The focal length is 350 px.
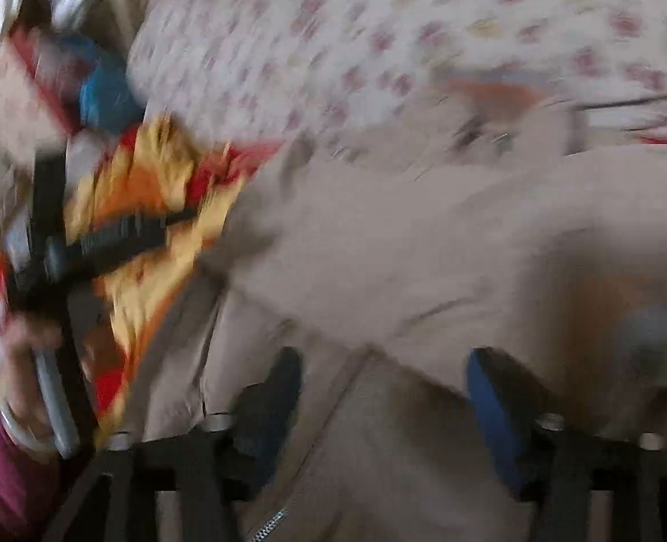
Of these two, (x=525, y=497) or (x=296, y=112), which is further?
(x=296, y=112)

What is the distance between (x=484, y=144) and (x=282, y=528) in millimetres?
329

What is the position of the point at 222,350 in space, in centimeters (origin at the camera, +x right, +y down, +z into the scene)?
(-8.2, 5.7, 24.2)

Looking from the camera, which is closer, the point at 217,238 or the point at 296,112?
the point at 217,238

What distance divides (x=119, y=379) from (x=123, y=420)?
79 millimetres

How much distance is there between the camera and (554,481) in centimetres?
4.8

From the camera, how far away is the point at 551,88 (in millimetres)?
237

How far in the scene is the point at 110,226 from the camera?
0.214 meters

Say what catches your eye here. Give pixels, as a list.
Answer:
- jacket [431,260]

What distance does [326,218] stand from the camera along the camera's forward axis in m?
0.296

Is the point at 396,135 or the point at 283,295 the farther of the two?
the point at 396,135

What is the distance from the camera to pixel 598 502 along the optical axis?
8.8 centimetres

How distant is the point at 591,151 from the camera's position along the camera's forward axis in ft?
0.667

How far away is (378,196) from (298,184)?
99mm

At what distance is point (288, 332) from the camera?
23.4 cm

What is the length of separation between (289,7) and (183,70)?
1.060 ft

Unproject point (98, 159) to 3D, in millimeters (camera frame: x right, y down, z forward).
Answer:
(-1050, -467, 1238)

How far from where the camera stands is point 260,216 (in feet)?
1.107
